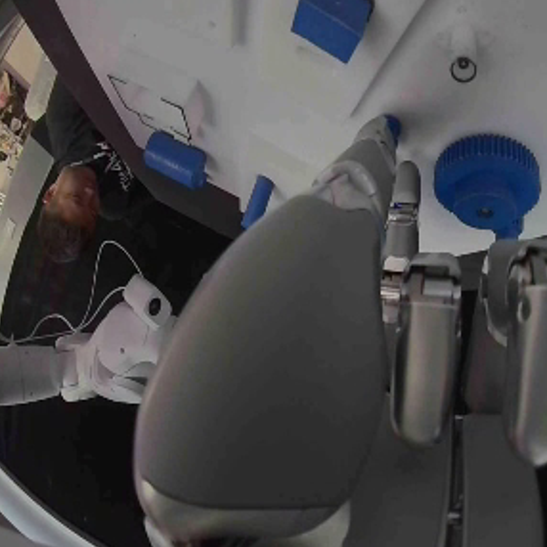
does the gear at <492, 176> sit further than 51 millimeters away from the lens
Yes
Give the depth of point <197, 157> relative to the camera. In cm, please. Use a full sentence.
The z-distance from the camera to point <197, 157> is 24.3 centimeters.
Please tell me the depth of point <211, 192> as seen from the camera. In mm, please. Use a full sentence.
Along the camera's viewing axis, point <211, 192> is 373 millimeters out.
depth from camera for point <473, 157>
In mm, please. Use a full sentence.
Point <473, 157> has a depth from the camera of 93 millimeters.
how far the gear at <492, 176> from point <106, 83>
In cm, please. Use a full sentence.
Between the gear at <492, 176> and point <106, 83>, the distance is 31.4 centimeters.
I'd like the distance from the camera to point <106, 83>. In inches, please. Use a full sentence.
The estimated depth of point <106, 83> from the camera is 7.9 inches.
